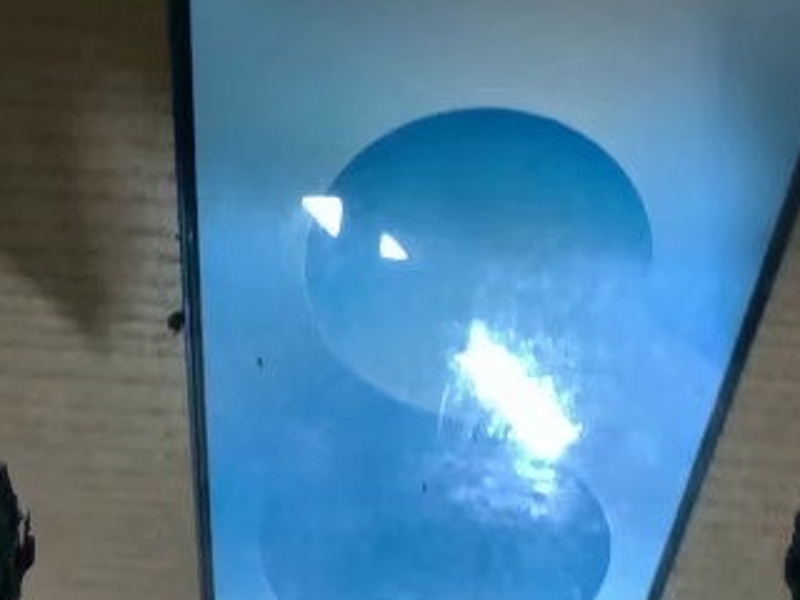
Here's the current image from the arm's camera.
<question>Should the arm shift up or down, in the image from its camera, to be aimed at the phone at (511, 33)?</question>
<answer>up</answer>
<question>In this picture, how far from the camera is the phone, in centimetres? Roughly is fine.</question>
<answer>9 cm</answer>
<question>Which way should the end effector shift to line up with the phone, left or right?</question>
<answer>right</answer>
